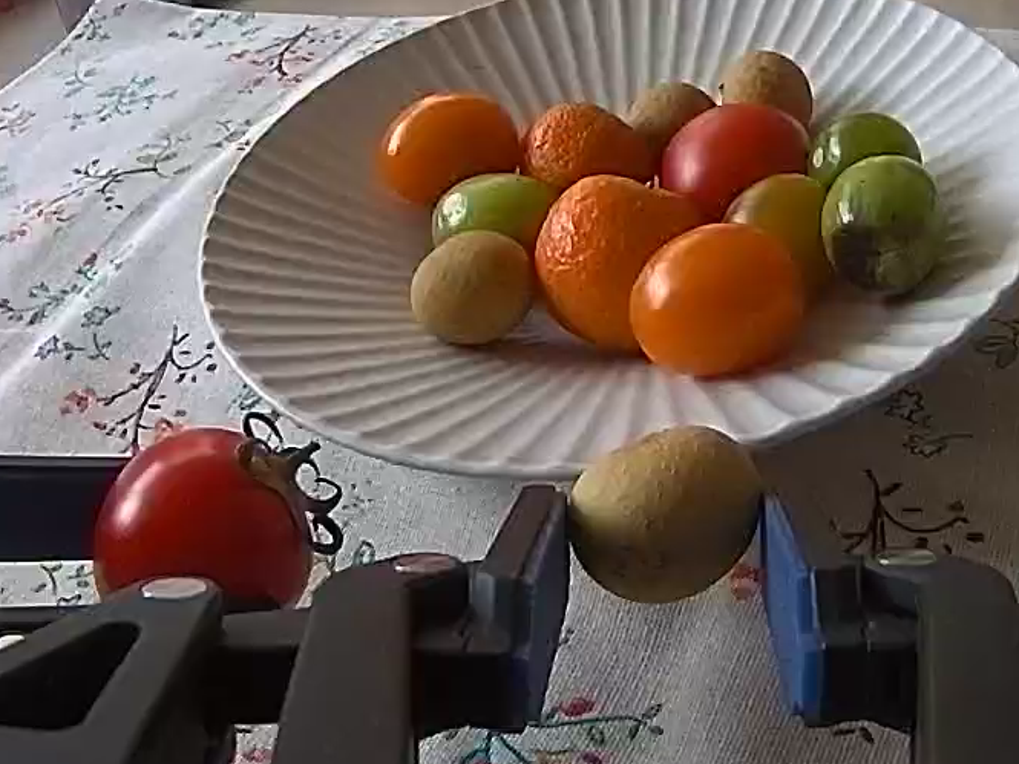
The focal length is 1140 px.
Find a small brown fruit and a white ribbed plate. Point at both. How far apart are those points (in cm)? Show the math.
Small brown fruit: at (667, 513), depth ≈ 13.9 cm
White ribbed plate: at (304, 311), depth ≈ 25.2 cm
Offset in the image plane ≈ 8.4 cm
Depth offset = 25.2 − 13.9 = 11.3 cm
Distance = √(offset in the image plane² + depth offset²) = √(8.4² + 11.3²) = 14.1 cm
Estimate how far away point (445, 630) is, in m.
0.10
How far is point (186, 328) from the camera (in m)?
0.30
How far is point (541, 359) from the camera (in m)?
0.26
